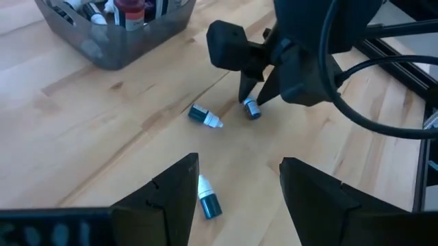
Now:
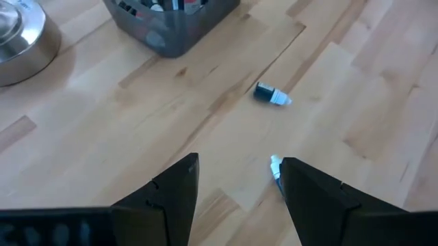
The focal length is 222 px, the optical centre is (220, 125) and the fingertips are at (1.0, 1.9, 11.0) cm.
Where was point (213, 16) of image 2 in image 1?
[157, 36]
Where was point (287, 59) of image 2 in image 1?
[223, 86]
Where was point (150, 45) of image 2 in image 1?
[86, 54]
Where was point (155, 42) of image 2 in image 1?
[91, 51]
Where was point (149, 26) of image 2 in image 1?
[86, 36]
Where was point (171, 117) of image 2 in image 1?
[100, 130]
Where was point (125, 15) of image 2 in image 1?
[59, 20]
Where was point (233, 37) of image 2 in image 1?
[175, 58]
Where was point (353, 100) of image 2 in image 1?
[277, 128]
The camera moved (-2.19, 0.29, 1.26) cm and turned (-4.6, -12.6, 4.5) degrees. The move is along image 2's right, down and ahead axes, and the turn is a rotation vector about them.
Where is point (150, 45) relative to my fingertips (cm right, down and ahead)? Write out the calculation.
Match in image 1: (86, 54)
Lens distortion: small, but the parallax is too slight for a reliable depth
Depth by eye ≈ 29.7 cm
Right of the camera = (x − centre x) × depth ÷ focal length = (150 − 220) × 29.7 ÷ 222 = -9.4 cm
Down from the camera = (y − centre y) × depth ÷ focal length = (45 − 125) × 29.7 ÷ 222 = -10.7 cm
Offset = (right, down, depth) − fingertips = (-9.4, -10.7, 29.7) − (1.0, 1.9, 11.0) = (-10.4, -12.6, 18.7) cm
Would the fingertips close on that exact spot? no
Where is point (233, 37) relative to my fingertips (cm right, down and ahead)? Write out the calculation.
Match in image 1: (175, 58)
Lens distortion: small
Without the rotation = (175, 58) rotated by (4.6, 12.6, -4.5) degrees = (218, 42)
Shift in x = 218 − 233 = -15 px
Pixels from centre = 218 − 220 = -2 px
Depth = (focal length × move right − pixels from centre × move ahead) ÷ shift = (222 × (-2.19) − (-2) × 1.26) ÷ (-15) = (-486.18 − (-2.52)) ÷ (-15) = -483.66 ÷ (-15) = 32.2 cm
Right of the camera = (x − centre x) × depth ÷ focal length = (233 − 220) × 32.2 ÷ 222 = 1.9 cm
Down from the camera = (y − centre y) × depth ÷ focal length = (37 − 125) × 32.2 ÷ 222 = -12.8 cm
Offset = (right, down, depth) − fingertips = (1.9, -12.8, 32.2) − (1.0, 1.9, 11.0) = (0.9, -14.7, 21.2) cm
Would the fingertips close on that exact spot? no
